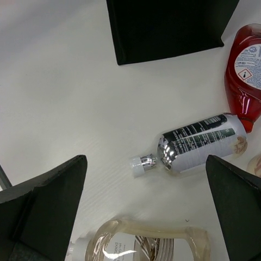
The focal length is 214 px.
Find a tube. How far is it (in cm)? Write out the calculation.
Location: (202, 142)
Opposite edges: (131, 167), (244, 129)
Size in the image = √((244 - 131)² + (167 - 129)²) = 119 px
Actual size ≈ 16.8 cm
Depth = focal length × actual size / size in the image = 214 × 16.8 / 119 = 30.2 cm
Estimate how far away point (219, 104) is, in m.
0.379
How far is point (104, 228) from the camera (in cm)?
28.8
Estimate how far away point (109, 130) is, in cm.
37.2
